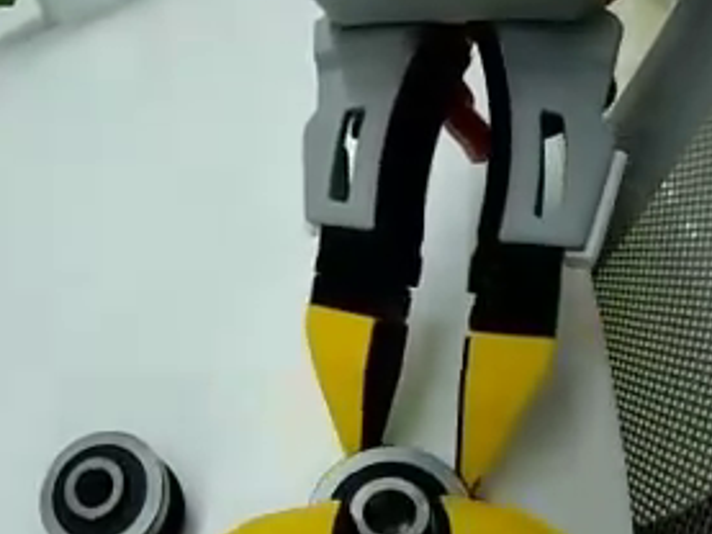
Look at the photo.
Input: I wonder if the spot at (142, 355) is further away from the camera than the spot at (222, 101).
Output: no
Input: Using depth, how far is the spot at (222, 101) from the spot at (469, 139), in cm?
Output: 21.6 cm
Input: how far away is the spot at (479, 396) from the camera in this shot
[cm]
Output: 13.2 cm
Input: Which lies at a shorter distance from the camera: the spot at (469, 139) or the spot at (710, 440)?
Output: the spot at (710, 440)
Input: What is the Euclidean distance between the spot at (710, 440) and the spot at (60, 278), in cm?
Output: 27.8 cm
Input: What's the distance to the spot at (60, 278) from the camera position, in cm?
Output: 23.0 cm
Input: Estimate the camera's range to the spot at (515, 468). [cm]
Output: 14.8 cm
